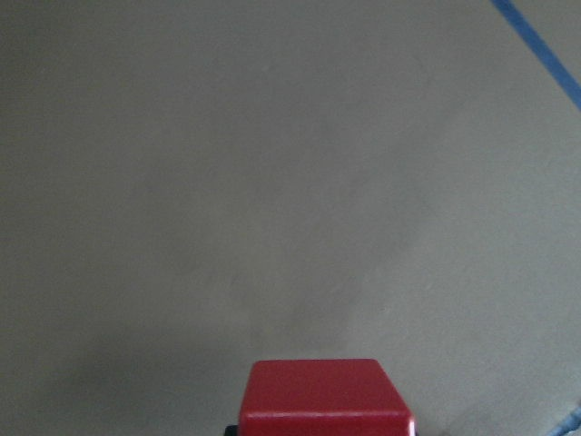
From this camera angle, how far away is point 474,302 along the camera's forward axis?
242 mm

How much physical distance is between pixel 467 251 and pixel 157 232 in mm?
175

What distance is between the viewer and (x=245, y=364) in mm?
231

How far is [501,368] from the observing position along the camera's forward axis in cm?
24.1

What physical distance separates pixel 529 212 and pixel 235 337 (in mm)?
184

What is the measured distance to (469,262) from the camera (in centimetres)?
24.3

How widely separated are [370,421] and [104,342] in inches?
6.38

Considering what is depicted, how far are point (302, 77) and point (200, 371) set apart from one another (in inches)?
6.83

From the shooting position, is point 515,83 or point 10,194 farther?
point 515,83

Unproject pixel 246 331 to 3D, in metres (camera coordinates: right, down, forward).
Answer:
(-0.024, 0.061, 0.232)

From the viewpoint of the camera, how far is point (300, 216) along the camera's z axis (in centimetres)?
23.7

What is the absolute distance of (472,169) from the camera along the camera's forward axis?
0.805 feet

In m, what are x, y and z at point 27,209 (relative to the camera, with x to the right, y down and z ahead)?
(-0.142, -0.006, 0.227)

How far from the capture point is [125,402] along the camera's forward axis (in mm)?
226

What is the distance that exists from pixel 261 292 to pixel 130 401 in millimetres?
91

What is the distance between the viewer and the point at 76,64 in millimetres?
233

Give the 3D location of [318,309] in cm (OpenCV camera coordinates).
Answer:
(1.5, 4.9, 23.5)

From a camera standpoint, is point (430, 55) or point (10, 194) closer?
point (10, 194)

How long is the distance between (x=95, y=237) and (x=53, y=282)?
33mm

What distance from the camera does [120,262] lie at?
9.03 inches

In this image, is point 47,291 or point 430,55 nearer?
point 47,291
